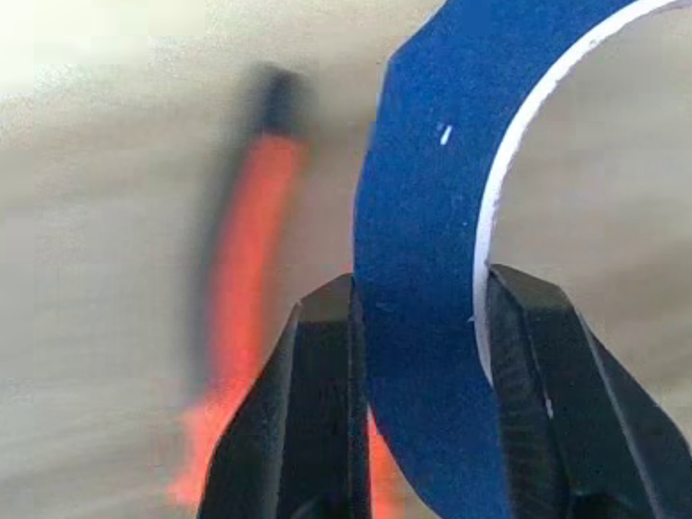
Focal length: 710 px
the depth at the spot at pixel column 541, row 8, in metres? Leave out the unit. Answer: 0.098
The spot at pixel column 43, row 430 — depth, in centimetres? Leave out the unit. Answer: 16.0
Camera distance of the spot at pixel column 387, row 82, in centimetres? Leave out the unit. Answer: 9.9
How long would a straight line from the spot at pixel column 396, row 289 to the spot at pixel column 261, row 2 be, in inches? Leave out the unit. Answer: 3.6
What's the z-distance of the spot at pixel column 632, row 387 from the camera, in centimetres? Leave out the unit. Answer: 7.2
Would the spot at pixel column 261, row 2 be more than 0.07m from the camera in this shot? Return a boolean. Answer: True
